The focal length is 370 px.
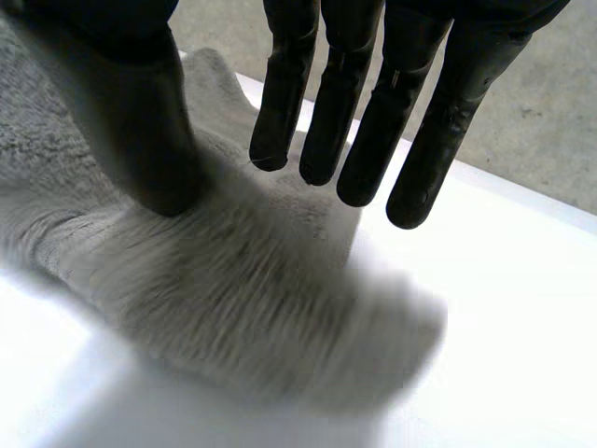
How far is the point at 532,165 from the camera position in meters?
0.587

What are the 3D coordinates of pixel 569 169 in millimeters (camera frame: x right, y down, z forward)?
(428, -80, 568)

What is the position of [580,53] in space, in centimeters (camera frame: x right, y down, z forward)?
(40.5, -23.7, 51.7)

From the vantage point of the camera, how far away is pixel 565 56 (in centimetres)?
52.5

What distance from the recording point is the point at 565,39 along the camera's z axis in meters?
0.518

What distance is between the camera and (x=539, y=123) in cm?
56.4

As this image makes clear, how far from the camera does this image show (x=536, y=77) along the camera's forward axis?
54.7 centimetres

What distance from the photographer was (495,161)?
0.607m

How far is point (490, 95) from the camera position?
579 mm

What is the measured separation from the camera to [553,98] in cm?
54.7

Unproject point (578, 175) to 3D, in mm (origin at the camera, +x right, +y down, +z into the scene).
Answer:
(441, -70, 565)

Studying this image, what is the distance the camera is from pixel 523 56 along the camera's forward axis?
544 mm
